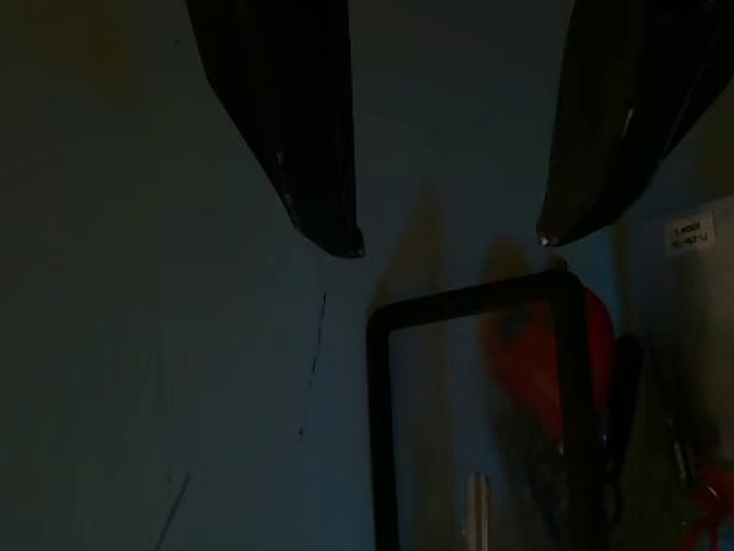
Query: Find out if the surface at (209, 384) is farther than 40 cm from the camera
Result: nope
Query: How do the surface at (294, 335) and the surface at (126, 451) compare, which is closer to the camera?
Result: surface at (126, 451)
Query: Find the depth of the surface at (718, 11). Measure in cm.
Result: 7
